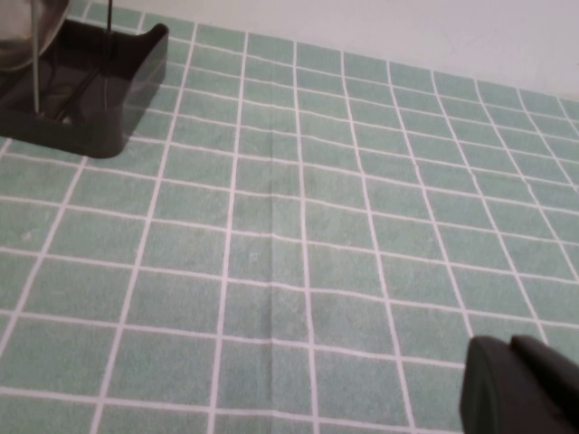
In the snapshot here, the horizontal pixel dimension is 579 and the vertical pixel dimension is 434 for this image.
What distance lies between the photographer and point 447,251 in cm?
38.7

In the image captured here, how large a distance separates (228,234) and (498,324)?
179 mm

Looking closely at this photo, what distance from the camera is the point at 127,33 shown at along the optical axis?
0.496 meters

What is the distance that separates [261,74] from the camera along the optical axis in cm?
50.4

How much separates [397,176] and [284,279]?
159mm

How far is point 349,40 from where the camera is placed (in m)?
0.571

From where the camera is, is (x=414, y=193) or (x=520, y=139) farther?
(x=520, y=139)

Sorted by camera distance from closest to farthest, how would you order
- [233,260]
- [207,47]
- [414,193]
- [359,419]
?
1. [359,419]
2. [233,260]
3. [414,193]
4. [207,47]

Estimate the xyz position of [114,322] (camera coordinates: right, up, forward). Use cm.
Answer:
(-8.8, -4.8, 28.1)

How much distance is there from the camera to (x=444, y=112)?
21.07 inches

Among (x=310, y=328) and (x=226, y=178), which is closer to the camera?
(x=310, y=328)

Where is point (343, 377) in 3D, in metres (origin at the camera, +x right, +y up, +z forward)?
(0.029, -0.079, 0.291)

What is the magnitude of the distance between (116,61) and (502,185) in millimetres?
338

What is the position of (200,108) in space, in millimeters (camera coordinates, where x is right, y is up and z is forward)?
(-70, 96, 441)

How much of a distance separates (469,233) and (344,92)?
0.189m

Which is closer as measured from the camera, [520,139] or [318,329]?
[318,329]

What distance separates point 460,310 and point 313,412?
129 mm

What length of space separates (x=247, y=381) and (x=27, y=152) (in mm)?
209

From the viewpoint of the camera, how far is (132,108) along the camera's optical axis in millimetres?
385

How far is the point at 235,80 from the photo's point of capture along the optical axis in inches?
19.10

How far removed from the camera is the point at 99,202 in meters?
0.340

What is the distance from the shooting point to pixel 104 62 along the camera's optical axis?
45.3cm

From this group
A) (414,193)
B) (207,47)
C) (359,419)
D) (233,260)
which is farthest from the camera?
(207,47)
